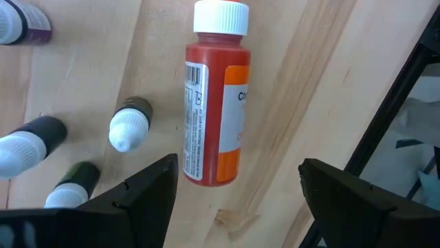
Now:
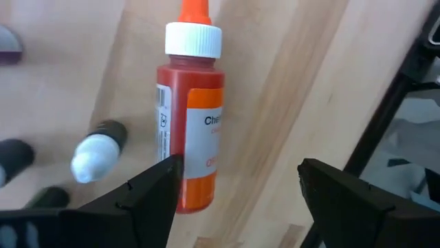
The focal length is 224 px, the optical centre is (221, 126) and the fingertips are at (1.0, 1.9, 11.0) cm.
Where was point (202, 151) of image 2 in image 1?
[234, 125]
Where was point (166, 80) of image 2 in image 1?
[196, 58]
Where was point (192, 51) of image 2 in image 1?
[222, 28]
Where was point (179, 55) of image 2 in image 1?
[208, 33]
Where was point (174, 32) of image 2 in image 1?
[204, 10]
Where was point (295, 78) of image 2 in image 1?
[314, 52]
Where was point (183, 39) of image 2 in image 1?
[213, 17]
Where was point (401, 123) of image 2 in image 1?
[412, 103]
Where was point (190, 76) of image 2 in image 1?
[219, 53]
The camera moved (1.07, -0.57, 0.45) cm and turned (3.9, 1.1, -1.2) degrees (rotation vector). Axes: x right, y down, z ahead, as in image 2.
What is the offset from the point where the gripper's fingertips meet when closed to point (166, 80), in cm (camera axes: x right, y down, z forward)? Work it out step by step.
In image 1: (196, 58)
Lens distortion: small
Corrected for the turn = (196, 58) rotated by (-3.9, -1.1, 1.2) degrees = (193, 74)
Parallax in x = 193 − 166 = 27 px
Pixels from centre = 193 − 221 = -28 px
Depth = (focal length × move right − pixels from centre × move ahead) ÷ parallax = (224 × 1.07 − (-28) × 0.45) ÷ 27 = (239.68 − (-12.6)) ÷ 27 = 252.28 ÷ 27 = 9.3 cm
Right of the camera = (x − centre x) × depth ÷ focal length = (166 − 221) × 9.3 ÷ 224 = -2.3 cm
Down from the camera = (y − centre y) × depth ÷ focal length = (80 − 126) × 9.3 ÷ 224 = -1.9 cm
Offset = (right, down, depth) − fingertips = (-2.3, -1.9, 9.3) − (1.0, 1.9, 11.0) = (-3.3, -3.8, -1.7) cm
Between the fingers? no
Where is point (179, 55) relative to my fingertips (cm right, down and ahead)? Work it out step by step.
In image 1: (208, 33)
Lens distortion: small
Corrected for the turn = (208, 33) rotated by (-3.9, -1.1, 1.2) degrees = (206, 50)
Parallax in x = 206 − 179 = 27 px
Pixels from centre = 206 − 221 = -15 px
Depth = (focal length × move right − pixels from centre × move ahead) ÷ parallax = (224 × 1.07 − (-15) × 0.45) ÷ 27 = (239.68 − (-6.75)) ÷ 27 = 246.43 ÷ 27 = 9.1 cm
Right of the camera = (x − centre x) × depth ÷ focal length = (179 − 221) × 9.1 ÷ 224 = -1.7 cm
Down from the camera = (y − centre y) × depth ÷ focal length = (55 − 126) × 9.1 ÷ 224 = -2.9 cm
Offset = (right, down, depth) − fingertips = (-1.7, -2.9, 9.1) − (1.0, 1.9, 11.0) = (-2.7, -4.8, -1.9) cm
Between the fingers? no
